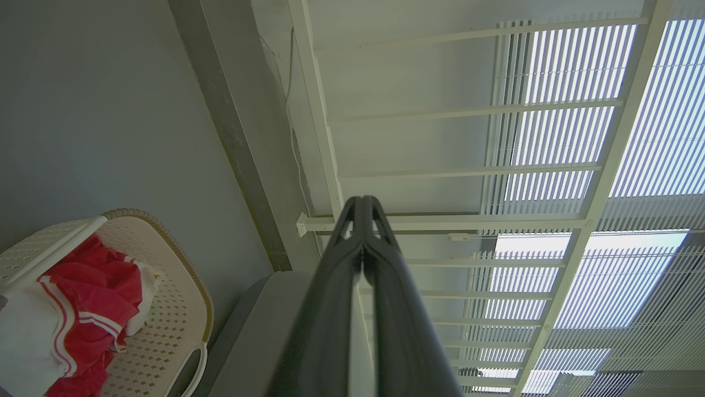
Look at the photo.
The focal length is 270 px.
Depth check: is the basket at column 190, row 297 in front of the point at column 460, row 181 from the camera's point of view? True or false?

True

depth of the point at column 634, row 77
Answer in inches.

Roughly 24.4 inches

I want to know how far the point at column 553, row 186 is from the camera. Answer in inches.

Roughly 35.5 inches

